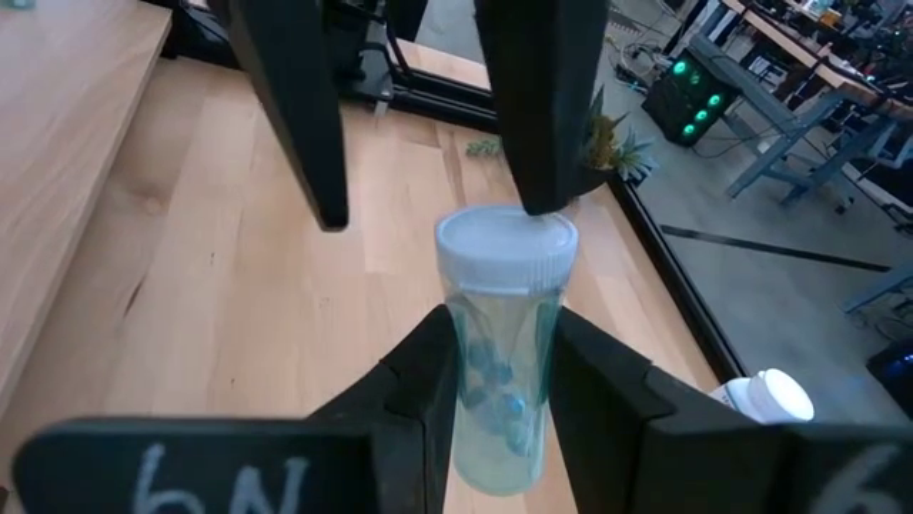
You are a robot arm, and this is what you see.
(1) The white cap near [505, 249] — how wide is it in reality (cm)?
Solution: Around 2.5 cm.
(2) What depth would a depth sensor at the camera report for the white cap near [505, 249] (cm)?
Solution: Around 8.2 cm.
